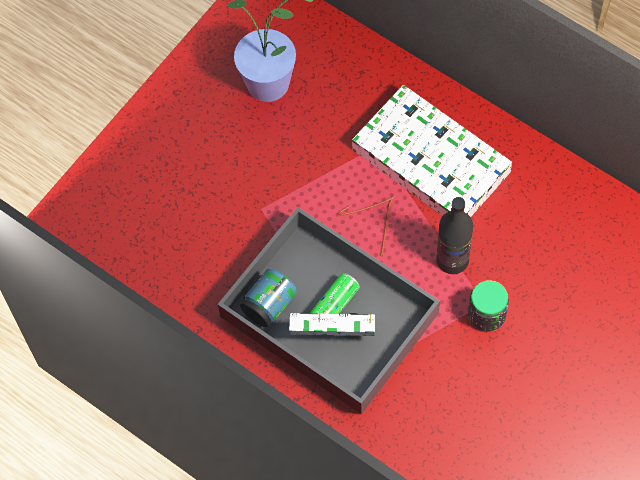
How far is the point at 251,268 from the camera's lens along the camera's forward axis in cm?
396.5

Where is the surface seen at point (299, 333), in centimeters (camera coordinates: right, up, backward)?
(-4.6, -20.9, -391.0)

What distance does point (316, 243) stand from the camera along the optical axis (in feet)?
13.339

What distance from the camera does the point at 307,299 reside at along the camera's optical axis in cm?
400.8

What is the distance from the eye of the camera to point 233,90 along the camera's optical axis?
4245 millimetres

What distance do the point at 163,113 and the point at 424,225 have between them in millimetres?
694

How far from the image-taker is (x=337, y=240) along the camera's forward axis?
4008 millimetres

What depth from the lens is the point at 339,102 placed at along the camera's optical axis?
4.223 m

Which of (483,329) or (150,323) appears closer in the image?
(150,323)

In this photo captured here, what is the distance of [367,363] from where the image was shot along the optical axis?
3939 millimetres

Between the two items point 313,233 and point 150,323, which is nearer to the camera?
point 150,323

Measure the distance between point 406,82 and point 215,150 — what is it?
0.493 metres

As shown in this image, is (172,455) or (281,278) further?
(172,455)

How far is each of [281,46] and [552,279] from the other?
0.820 metres

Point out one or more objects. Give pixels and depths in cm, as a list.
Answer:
- jar (488, 306): 387.6 cm

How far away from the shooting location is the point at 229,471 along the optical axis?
13.885 ft

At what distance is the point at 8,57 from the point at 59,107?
0.768ft

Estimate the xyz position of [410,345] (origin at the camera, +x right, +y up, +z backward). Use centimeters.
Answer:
(20.3, -23.7, -391.9)
